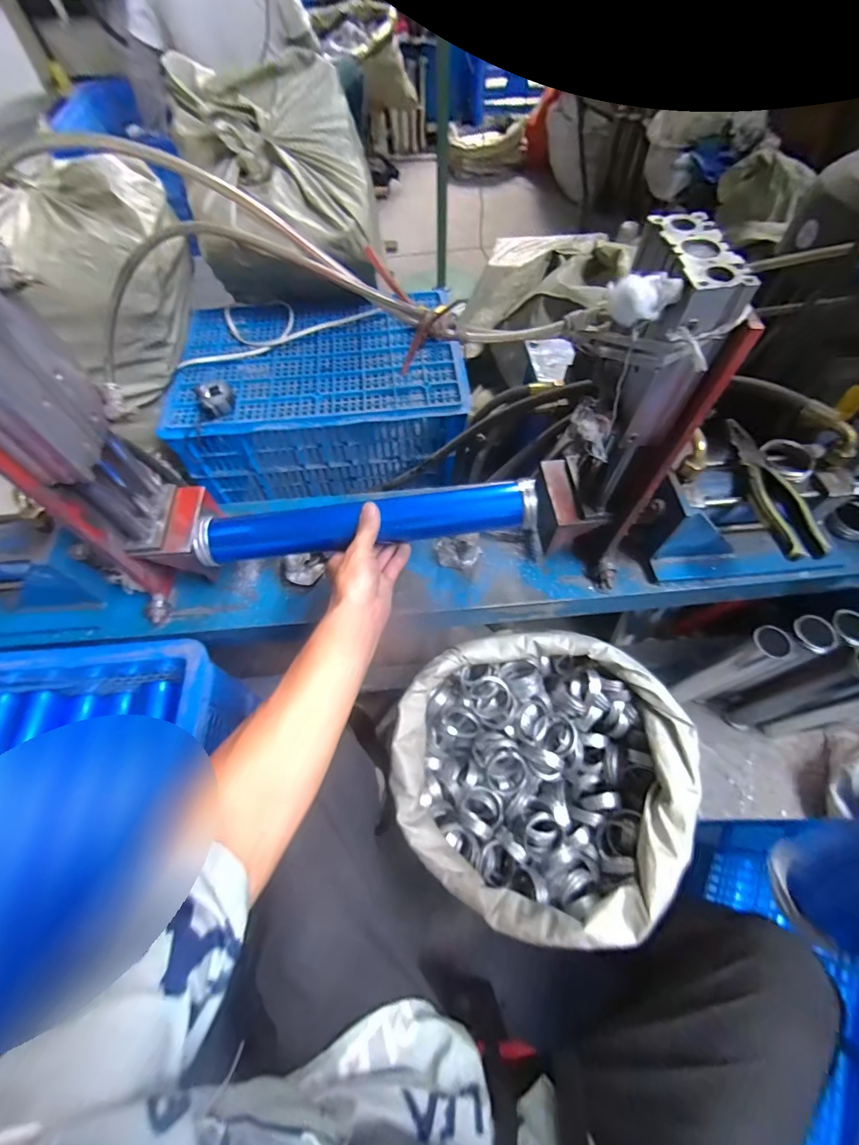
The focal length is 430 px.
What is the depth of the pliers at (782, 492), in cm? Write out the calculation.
Edges: (724, 421), (821, 558)
Actual size across the view ≈ 19.3 cm
Apparent size = √((821 - 724)² + (558 - 421)²) = 168 px
Distance = focal length × actual size / apparent size = 430 × 19.3 / 168 = 49.4 cm
